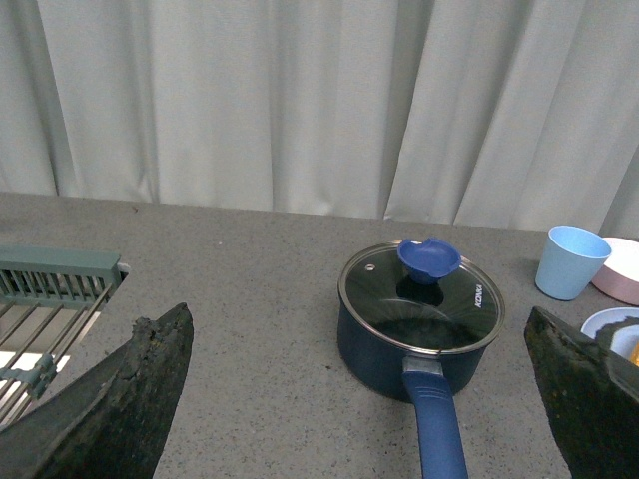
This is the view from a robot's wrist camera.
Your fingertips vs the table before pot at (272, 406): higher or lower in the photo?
In the photo, the fingertips appear higher than the table before pot at (272, 406).

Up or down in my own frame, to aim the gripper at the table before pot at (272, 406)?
Shift down.

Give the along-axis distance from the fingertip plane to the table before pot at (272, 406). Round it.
17 centimetres ahead.

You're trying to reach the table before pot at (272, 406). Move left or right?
Left, judging by the image.

